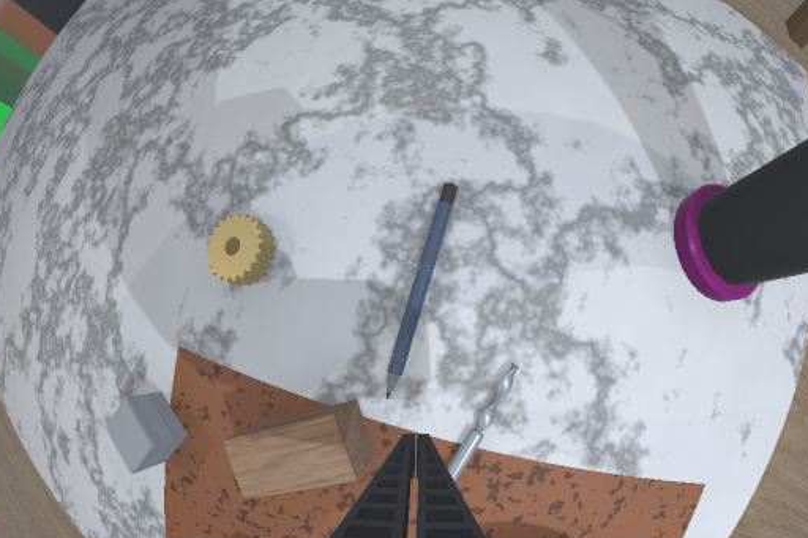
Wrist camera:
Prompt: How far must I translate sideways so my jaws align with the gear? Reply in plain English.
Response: I'd say 0.11 metres left.

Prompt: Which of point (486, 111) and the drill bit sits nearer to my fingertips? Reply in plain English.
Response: The drill bit is nearest.

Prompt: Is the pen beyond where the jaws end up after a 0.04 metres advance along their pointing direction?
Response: Yes.

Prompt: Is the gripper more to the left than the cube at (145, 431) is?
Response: No.

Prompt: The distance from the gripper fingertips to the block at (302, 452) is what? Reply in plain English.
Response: I'd put it at 0.07 metres.

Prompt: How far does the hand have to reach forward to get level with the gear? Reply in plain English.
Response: Approx. 0.07 metres.

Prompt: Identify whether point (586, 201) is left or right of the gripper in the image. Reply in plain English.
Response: Going by the photo, right.

